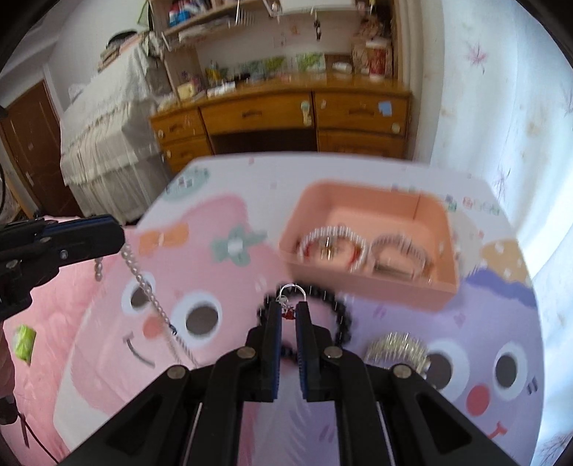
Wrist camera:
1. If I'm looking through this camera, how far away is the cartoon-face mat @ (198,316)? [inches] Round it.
approx. 9 in
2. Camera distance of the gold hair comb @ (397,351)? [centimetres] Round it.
approx. 16 cm
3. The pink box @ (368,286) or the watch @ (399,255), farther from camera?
the watch
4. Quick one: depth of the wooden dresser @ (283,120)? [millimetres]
approx. 798 mm
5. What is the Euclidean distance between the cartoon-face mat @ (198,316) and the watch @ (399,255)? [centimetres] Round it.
approx. 24 cm
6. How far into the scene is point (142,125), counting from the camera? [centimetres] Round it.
approx. 97 cm
